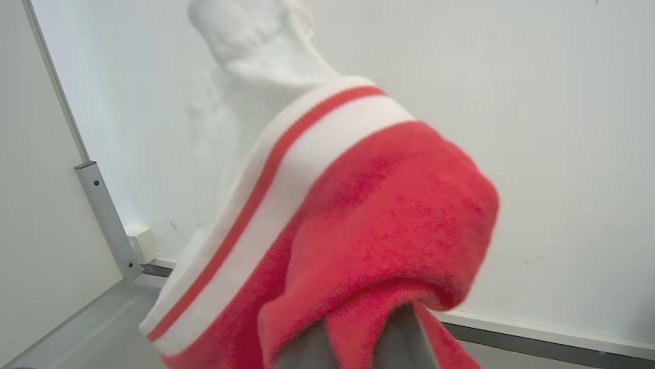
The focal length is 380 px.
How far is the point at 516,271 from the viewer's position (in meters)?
0.600

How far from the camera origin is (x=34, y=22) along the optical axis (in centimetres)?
75.8

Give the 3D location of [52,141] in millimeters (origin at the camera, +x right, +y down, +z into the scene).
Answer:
(-537, -83, 783)

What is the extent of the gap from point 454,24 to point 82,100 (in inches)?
30.18

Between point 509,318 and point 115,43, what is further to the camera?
point 115,43

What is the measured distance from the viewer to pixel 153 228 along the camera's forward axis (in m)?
0.961

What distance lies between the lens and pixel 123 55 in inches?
31.17

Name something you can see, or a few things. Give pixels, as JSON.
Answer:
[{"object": "red clothing", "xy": [379, 219]}]

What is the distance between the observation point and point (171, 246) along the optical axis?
0.956 metres

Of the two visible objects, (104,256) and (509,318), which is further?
(104,256)

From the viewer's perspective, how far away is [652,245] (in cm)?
48.6

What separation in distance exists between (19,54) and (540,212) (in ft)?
3.127

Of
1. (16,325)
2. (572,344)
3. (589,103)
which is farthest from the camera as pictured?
(16,325)

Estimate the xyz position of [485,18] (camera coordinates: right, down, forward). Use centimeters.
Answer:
(20.9, -21.9, 47.9)

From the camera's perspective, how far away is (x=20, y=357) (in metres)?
0.743

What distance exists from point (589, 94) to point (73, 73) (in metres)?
0.944

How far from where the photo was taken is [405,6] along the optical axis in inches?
20.48

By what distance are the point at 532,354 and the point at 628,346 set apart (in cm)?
15.8
